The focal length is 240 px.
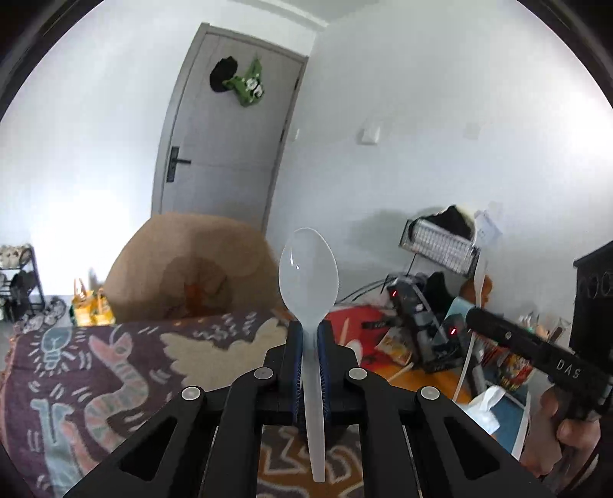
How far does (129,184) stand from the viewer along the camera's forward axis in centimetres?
110.5

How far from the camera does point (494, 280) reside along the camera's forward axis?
587 millimetres

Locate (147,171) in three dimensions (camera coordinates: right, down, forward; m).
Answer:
(-1.014, -0.603, 1.146)

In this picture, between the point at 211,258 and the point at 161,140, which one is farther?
the point at 161,140

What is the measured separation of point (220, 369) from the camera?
36.0 cm

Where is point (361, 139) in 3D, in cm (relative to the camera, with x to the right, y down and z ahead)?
(26.2, -62.4, 101.7)

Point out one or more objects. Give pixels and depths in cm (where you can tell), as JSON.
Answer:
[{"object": "purple patterned blanket", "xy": [95, 367]}, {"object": "white plastic spoon", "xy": [308, 279], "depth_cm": 13.3}, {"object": "tan cushion", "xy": [184, 268], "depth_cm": 59.9}]

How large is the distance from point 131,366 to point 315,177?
128.7 centimetres

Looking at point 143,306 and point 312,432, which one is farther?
point 143,306

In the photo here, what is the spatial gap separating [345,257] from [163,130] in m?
1.355

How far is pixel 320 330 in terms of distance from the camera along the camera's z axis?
108mm

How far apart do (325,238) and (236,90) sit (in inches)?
45.23

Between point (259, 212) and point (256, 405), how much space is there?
1797 mm

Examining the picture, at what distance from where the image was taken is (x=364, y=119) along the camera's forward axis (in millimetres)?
989

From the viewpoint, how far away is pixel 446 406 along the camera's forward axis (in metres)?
0.055

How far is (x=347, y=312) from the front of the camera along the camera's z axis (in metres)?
0.654

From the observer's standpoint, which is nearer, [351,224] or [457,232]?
[457,232]

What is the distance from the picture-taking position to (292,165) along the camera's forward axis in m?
1.513
